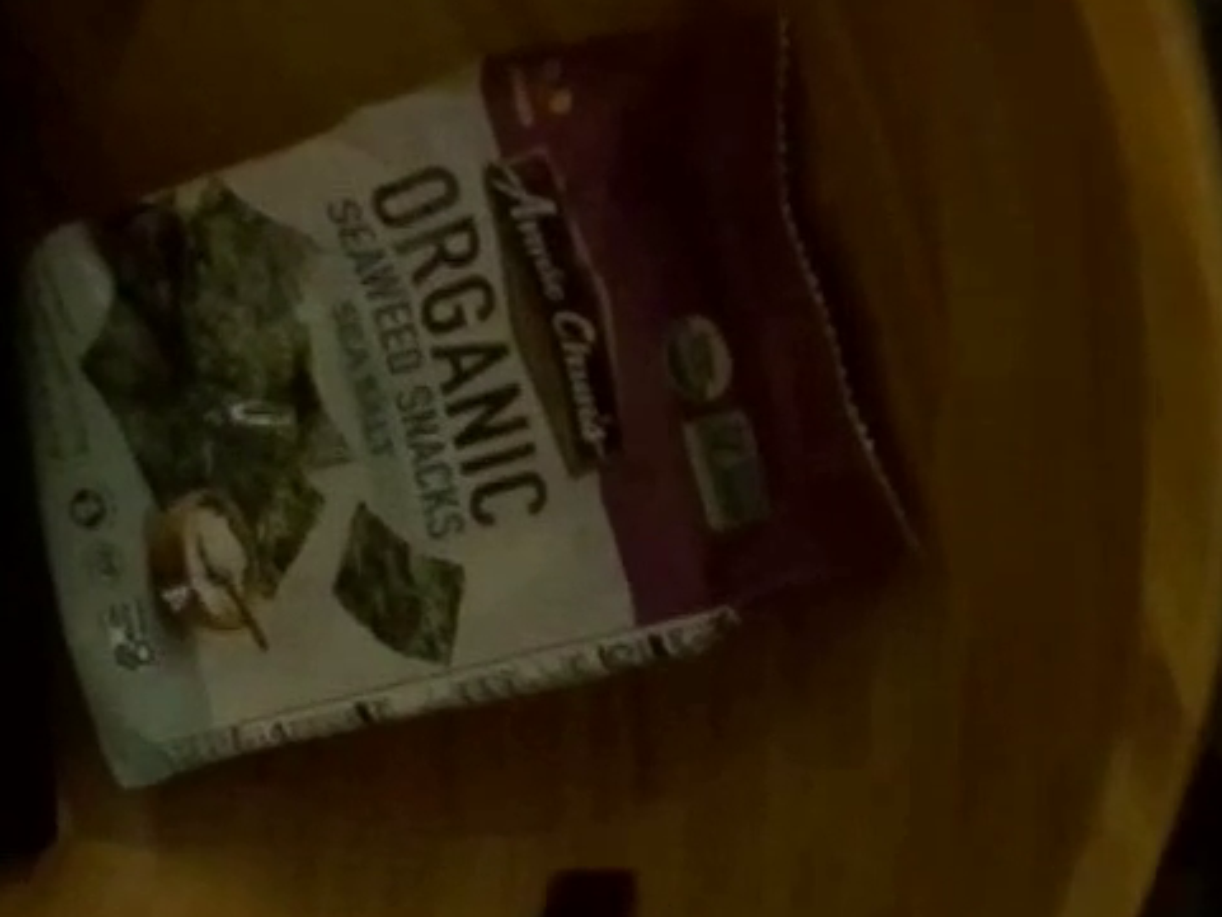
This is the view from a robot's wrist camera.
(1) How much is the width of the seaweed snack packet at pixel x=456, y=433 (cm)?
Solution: roughly 8.8cm
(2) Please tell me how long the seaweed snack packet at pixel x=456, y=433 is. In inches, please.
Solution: roughly 5.0in
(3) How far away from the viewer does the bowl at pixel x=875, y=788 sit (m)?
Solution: roughly 0.275m
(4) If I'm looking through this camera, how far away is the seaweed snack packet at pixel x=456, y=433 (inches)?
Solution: roughly 11.0in
